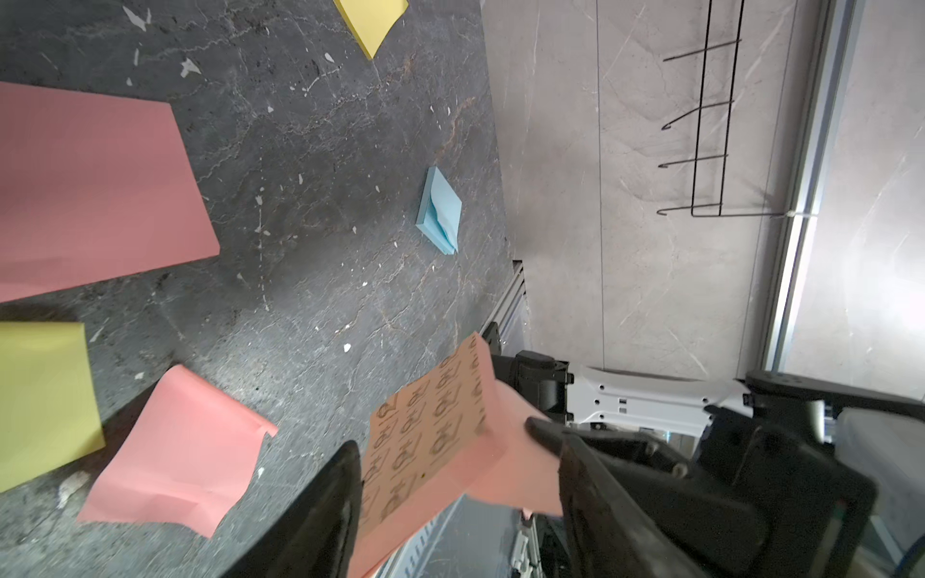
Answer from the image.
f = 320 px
Prompt: Nudge the yellow square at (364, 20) a little leftward in the picture: are the thin pink page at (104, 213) and the yellow square then closer together or further apart?
Response: Closer together

Prompt: If the thin pink page got shoved away from the yellow square, would it move to the right from the camera's view?
Response: No

Prompt: In a depth image where larger numbers mean farther from the camera, which would have the smaller value, the yellow square or the thin pink page?
Response: The thin pink page

